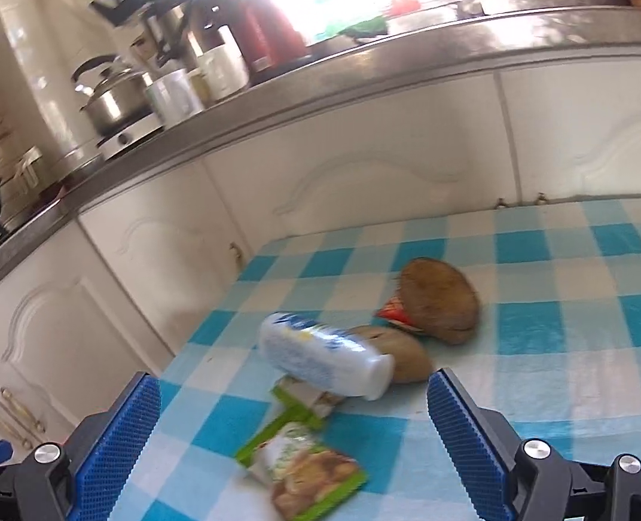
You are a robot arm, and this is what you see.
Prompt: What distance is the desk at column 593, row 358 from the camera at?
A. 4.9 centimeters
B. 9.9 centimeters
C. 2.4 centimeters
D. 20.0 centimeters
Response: D. 20.0 centimeters

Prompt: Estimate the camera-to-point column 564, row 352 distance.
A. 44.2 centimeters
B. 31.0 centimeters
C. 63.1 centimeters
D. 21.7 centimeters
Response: D. 21.7 centimeters

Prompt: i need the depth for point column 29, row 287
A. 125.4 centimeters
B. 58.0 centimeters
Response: B. 58.0 centimeters

